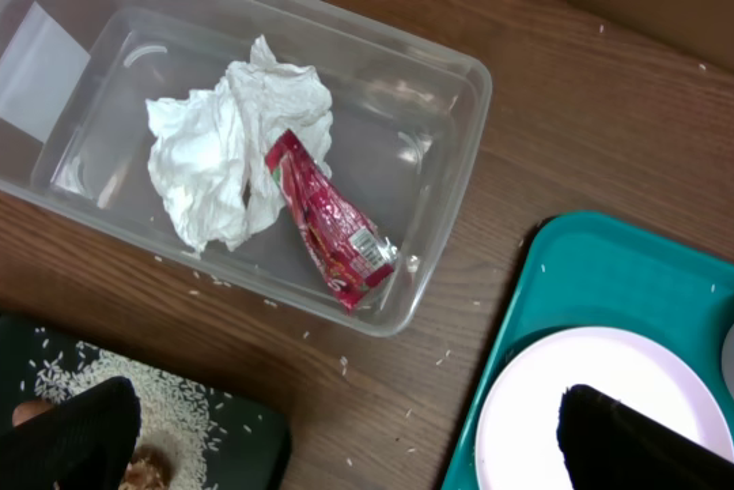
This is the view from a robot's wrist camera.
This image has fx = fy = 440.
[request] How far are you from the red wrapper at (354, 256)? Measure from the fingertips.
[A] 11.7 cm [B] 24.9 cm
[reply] [B]
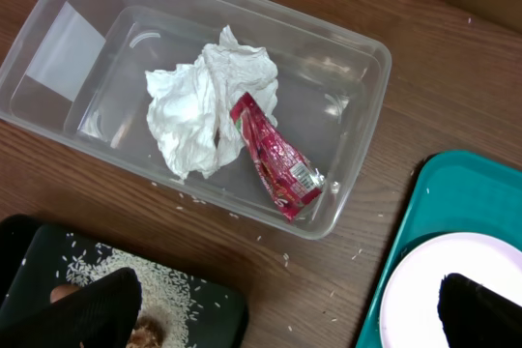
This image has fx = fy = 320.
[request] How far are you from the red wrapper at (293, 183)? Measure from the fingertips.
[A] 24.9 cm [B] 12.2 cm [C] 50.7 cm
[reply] [A]
